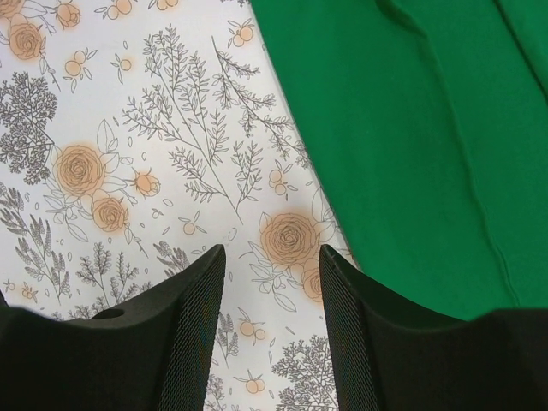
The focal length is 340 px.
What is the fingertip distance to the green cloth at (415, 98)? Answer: About 16.1 centimeters
